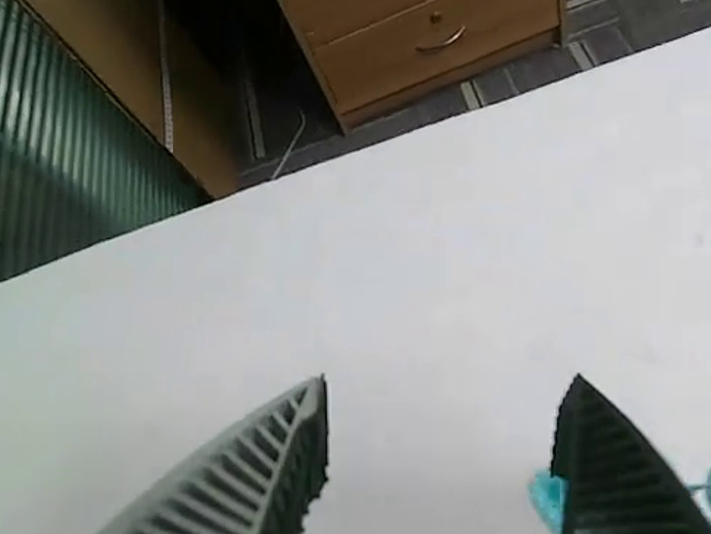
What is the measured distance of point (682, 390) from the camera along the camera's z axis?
343mm

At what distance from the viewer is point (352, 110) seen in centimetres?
154.7

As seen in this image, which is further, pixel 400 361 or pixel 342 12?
pixel 342 12

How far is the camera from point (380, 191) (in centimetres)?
46.9

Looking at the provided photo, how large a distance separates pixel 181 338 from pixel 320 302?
10.5 cm

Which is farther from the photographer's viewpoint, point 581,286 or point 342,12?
point 342,12

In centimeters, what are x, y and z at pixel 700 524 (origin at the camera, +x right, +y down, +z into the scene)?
(4.3, 3.2, 8.4)

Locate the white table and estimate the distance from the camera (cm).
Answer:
(478, 225), 42.9 cm

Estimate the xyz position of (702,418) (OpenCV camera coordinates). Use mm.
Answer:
(174, 76, 334)

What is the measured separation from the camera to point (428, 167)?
0.464 meters

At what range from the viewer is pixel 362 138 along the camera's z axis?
61.16 inches

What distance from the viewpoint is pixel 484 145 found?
45.7 cm

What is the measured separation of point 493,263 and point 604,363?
89mm

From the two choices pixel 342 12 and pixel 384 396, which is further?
pixel 342 12

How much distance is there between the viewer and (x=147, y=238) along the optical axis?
52.5cm

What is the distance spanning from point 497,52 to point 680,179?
118.3 cm

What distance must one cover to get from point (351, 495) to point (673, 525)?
30.7 cm

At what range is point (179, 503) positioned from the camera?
0.092 meters
